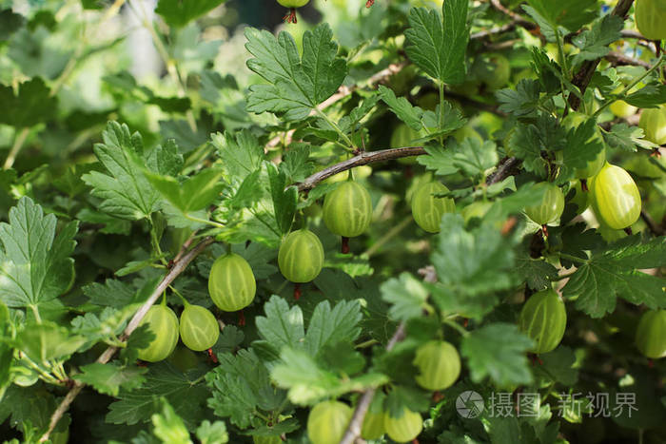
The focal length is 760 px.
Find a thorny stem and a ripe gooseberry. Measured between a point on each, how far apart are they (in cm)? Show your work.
Thorny stem: pixel (359, 163), depth ≈ 25.5 cm
Ripe gooseberry: pixel (615, 197), depth ≈ 25.4 cm
Gap in the image plane ≈ 8.7 cm
Depth gap = 25.5 − 25.4 = 0.1 cm
Distance = √(gap in the image plane² + depth gap²) = √(8.7² + 0.1²) = 8.7 cm
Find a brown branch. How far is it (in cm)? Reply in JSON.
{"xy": [343, 94], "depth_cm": 31.7}
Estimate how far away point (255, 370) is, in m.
0.24
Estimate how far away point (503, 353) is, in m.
0.19
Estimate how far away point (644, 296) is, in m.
0.24
